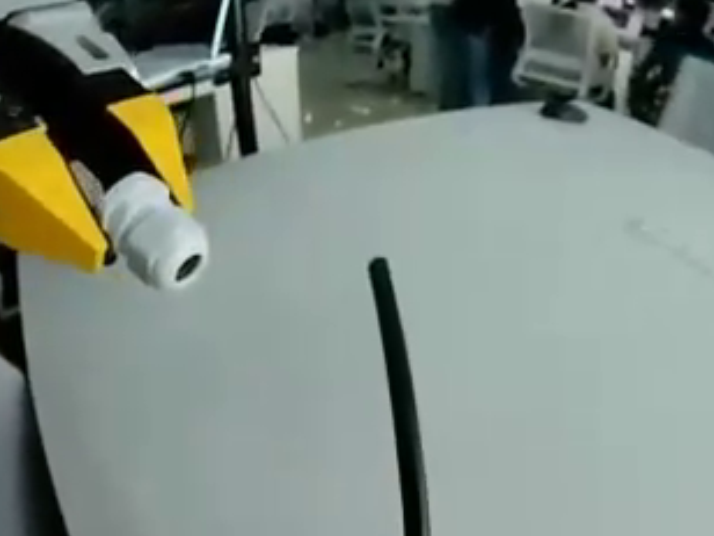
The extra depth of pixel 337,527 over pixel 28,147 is 107 mm.
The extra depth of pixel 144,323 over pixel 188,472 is 120 mm.
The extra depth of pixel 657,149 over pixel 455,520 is 588 mm.
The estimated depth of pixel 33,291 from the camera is 429 mm.
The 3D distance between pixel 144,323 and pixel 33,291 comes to 178 mm.
